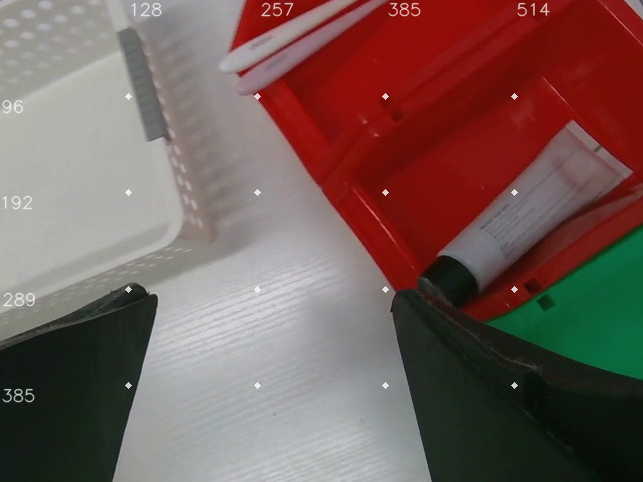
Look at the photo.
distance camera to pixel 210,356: 12.5 inches
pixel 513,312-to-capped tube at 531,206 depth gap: 1.6 inches
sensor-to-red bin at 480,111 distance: 12.0 inches
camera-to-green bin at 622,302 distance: 11.5 inches
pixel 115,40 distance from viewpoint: 13.4 inches
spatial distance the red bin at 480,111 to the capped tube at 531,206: 3.1 inches
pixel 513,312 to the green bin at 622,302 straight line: 4.6 inches
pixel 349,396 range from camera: 12.0 inches
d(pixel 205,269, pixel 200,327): 1.7 inches
